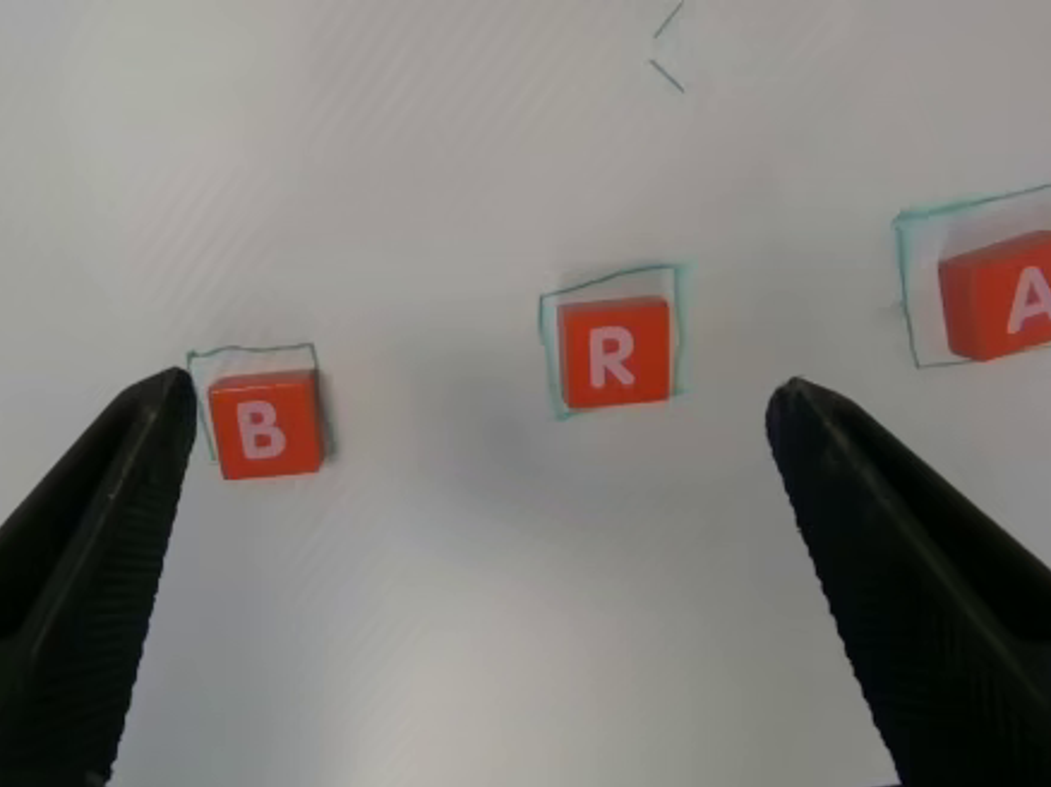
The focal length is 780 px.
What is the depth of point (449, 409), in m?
0.243
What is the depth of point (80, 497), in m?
0.096
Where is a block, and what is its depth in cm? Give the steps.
Pixel: (1013, 298)
Opposite edges: (1000, 243), (1026, 348)
Apparent size = sqrt((1026 - 1000)^2 + (348 - 243)^2) = 108 px
Actual size: about 3.1 cm
Distance from the camera = focal length * actual size / apparent size = 780 * 3.1 / 108 = 22.4 cm
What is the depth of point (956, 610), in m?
0.081
